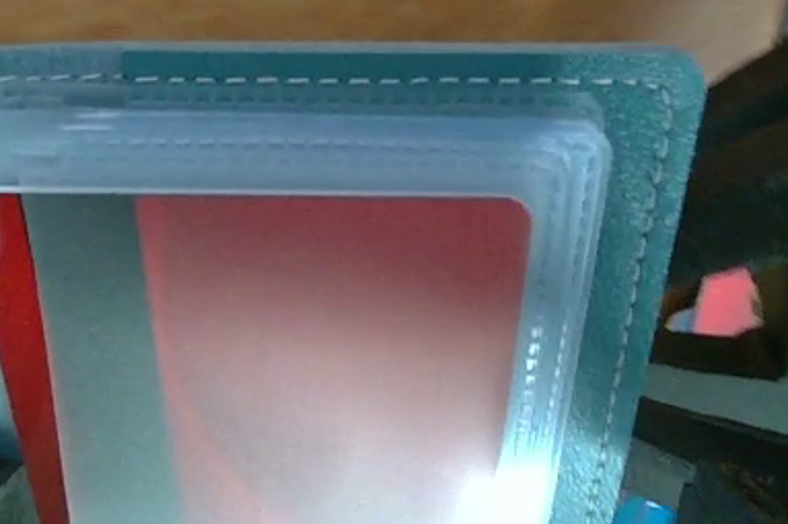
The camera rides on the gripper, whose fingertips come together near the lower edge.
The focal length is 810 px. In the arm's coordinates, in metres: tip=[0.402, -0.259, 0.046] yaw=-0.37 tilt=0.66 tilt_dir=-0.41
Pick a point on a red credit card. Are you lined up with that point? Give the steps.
Red credit card: at (317, 391)
Where the gripper would land if lowered vertically: (342, 490)
Gap right in the image ≈ -0.003 m
Gap up in the image ≈ 0.015 m
Image right, in the arm's axes = (cos(yaw), sin(yaw)) = (cos(-0.37), sin(-0.37)) = (0.932, -0.362)
Image up, in the arm's axes = (-sin(yaw), cos(yaw)) = (0.362, 0.932)
Move = gap right × image right + gap up × image up = -0.003 × (0.932, -0.362) + 0.015 × (0.362, 0.932) = (0.003, 0.015) m
New position = tip + move = (0.402, -0.259) + (0.003, 0.015) = (0.405, -0.244) m
Distance to move = √(0.003² + 0.015²) = 0.015 m
Lined up (within 0.02 m)? 0.015 < 0.02, so yes
